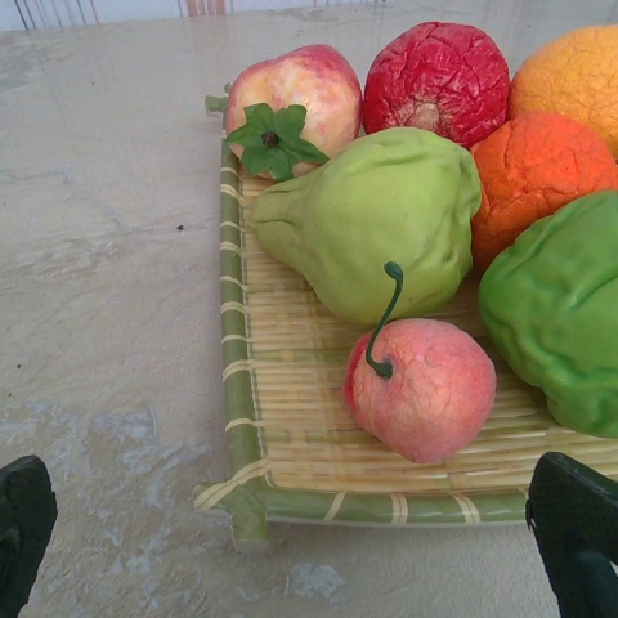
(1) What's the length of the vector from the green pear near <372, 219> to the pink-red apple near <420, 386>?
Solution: Approx. 1.9 inches.
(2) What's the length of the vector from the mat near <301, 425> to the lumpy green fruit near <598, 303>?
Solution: Approx. 3.5 inches.
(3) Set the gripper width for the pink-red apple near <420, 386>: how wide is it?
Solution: Approx. 1.6 inches.
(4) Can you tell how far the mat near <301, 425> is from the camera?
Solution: Approx. 6.2 inches.
